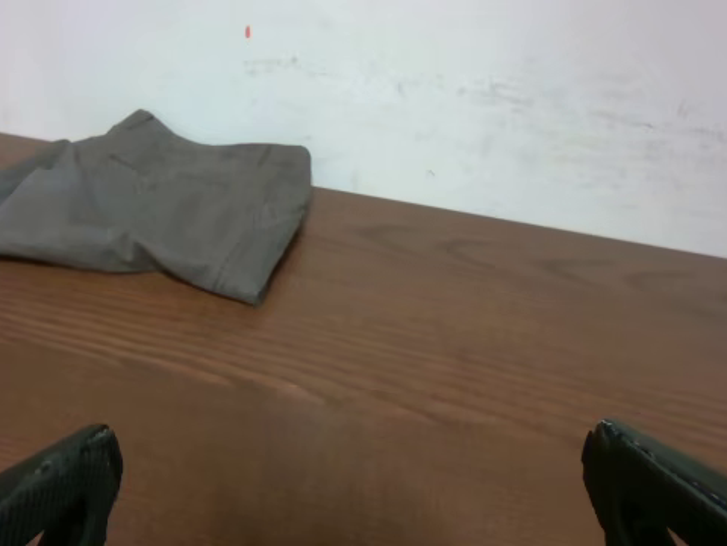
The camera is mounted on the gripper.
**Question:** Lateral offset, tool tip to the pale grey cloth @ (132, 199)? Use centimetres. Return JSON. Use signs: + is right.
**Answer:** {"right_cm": -21.0}

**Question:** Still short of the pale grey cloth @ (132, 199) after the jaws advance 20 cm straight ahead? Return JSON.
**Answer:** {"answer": true}

